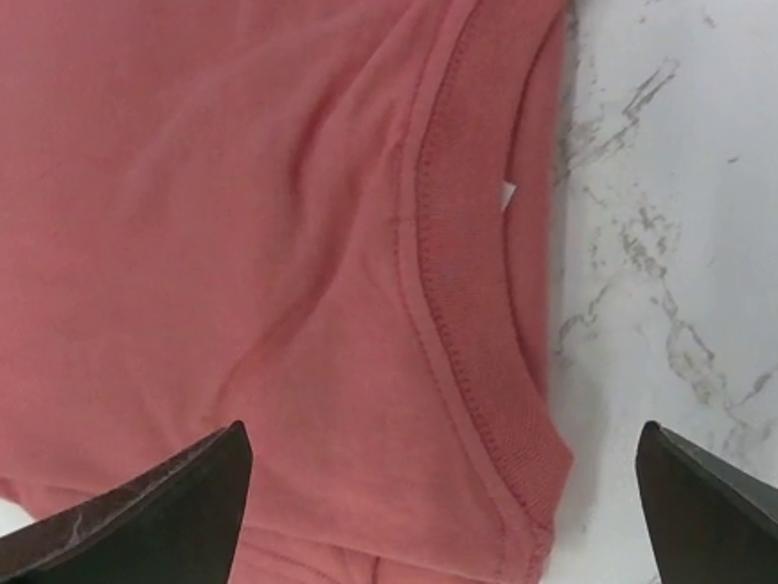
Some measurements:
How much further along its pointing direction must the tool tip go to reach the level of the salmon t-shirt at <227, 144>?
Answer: About 10.2cm, forward only.
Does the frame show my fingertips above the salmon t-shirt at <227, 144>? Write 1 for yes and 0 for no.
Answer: 0.
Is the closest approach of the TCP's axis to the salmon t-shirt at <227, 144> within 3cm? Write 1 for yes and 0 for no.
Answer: 0
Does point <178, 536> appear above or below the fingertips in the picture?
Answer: In the picture, point <178, 536> is below the fingertips.
